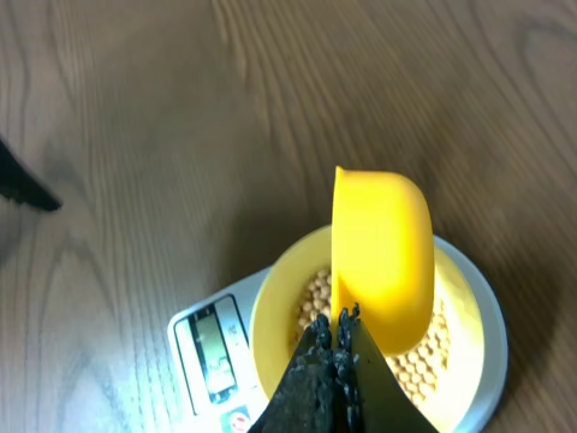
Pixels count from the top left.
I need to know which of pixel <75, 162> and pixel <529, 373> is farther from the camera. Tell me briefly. Pixel <75, 162>, I'd say.
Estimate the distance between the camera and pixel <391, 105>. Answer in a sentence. The depth is 33.8 cm.
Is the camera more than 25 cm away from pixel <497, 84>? yes
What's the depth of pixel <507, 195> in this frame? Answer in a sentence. That's 28.1 cm.
